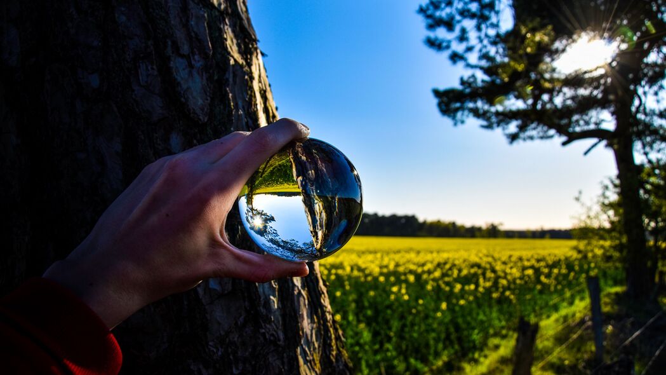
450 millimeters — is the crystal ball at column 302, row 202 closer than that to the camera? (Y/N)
Y
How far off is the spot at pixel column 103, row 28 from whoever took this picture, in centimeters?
~33.3 centimeters
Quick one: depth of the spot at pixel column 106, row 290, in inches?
~11.2 inches
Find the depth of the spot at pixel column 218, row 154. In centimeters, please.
~29.5 centimeters
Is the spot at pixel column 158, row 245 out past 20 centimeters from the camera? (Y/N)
Y
